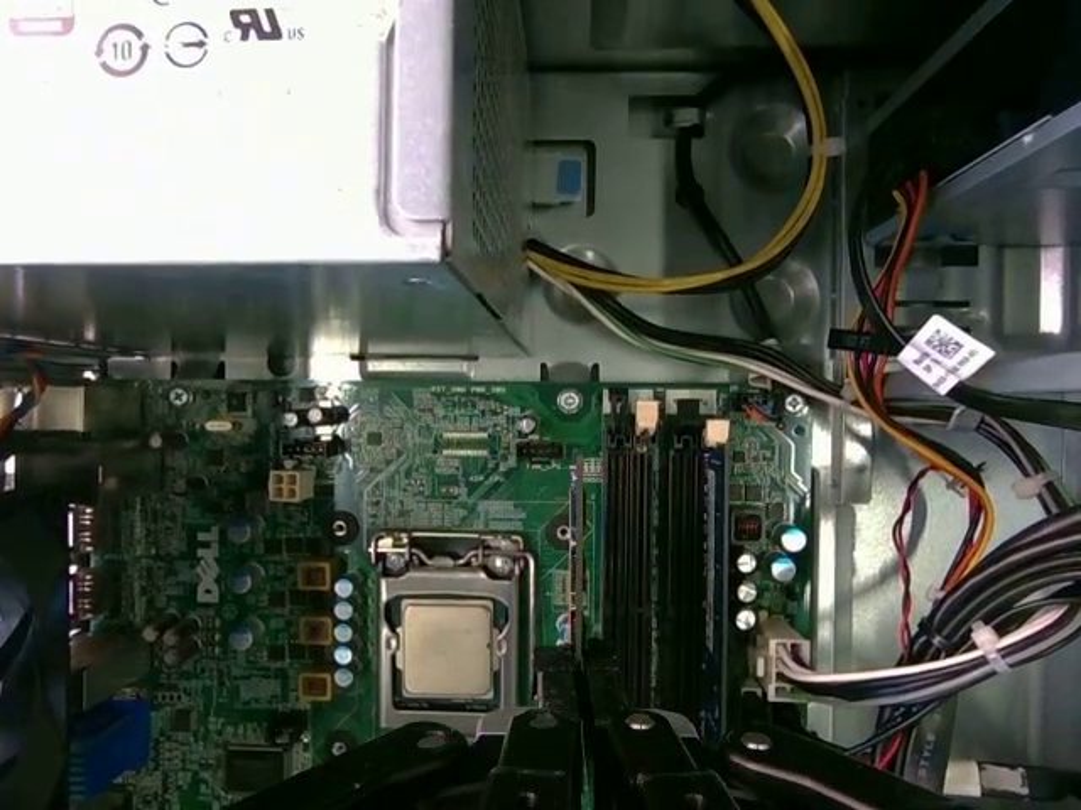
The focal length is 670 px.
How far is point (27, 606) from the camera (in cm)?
16.9
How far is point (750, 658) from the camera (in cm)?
20.7
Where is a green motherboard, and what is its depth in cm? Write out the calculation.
Pixel: (340, 564)
Edges: (112, 595), (808, 595)
Size in the image = 808 - 112 = 696 px
Actual size ≈ 23.3 cm
Depth = focal length × actual size / size in the image = 670 × 23.3 / 696 = 22.4 cm
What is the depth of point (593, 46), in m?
0.21
